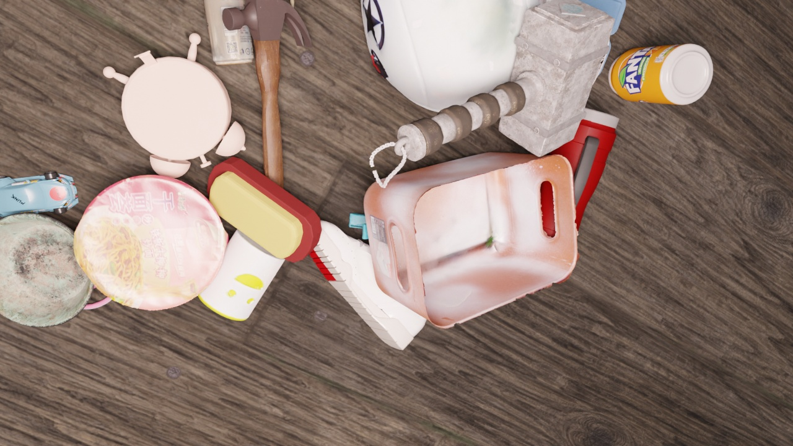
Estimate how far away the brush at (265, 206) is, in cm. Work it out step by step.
Edges: (211, 171), (314, 247)
Real span parallel to the image plane ≈ 17.4 cm
Span in the image = √((314 − 211)² + (247 − 171)²) = 128 px
Focal length ≈ 570 px
Distance = focal length × real span / span in the image = 570 × 17.4 / 128 = 77.5 cm
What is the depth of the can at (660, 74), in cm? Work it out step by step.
Edges: (608, 74), (712, 74)
Real span parallel to the image plane ≈ 15.0 cm
Span in the image = 712 − 608 = 104 px
Distance = focal length × real span / span in the image = 570 × 15.0 / 104 = 82.2 cm
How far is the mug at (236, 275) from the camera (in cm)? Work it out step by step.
Edges: (259, 246), (217, 313)
Real span parallel to the image plane ≈ 11.3 cm
Span in the image = √((259 − 217)² + (313 − 246)²) = 79 px
Distance = focal length × real span / span in the image = 570 × 11.3 / 79 = 81.5 cm
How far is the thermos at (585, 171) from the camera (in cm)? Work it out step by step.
Edges: (596, 111), (549, 236)
Real span parallel to the image plane ≈ 20.0 cm
Span in the image = √((596 − 549)² + (236 − 111)²) = 134 px
Distance = focal length × real span / span in the image = 570 × 20.0 / 134 = 85.1 cm
